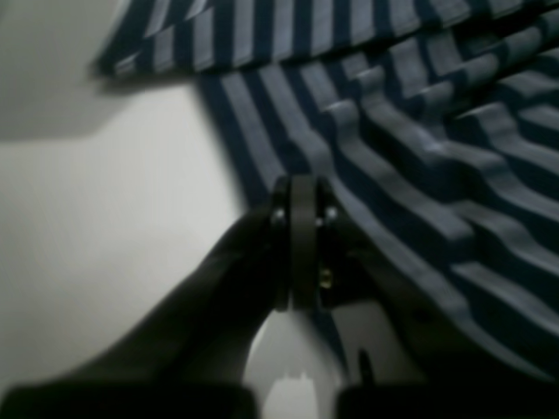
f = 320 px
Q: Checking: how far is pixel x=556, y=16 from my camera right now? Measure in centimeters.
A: 20.4 centimeters
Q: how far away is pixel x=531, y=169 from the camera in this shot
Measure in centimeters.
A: 18.5 centimeters
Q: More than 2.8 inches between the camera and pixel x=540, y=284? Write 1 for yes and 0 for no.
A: 1
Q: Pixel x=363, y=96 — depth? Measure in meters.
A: 0.212 meters
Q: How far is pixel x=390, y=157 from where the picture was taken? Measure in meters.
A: 0.201 meters
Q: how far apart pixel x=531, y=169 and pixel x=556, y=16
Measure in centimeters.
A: 11.5 centimeters
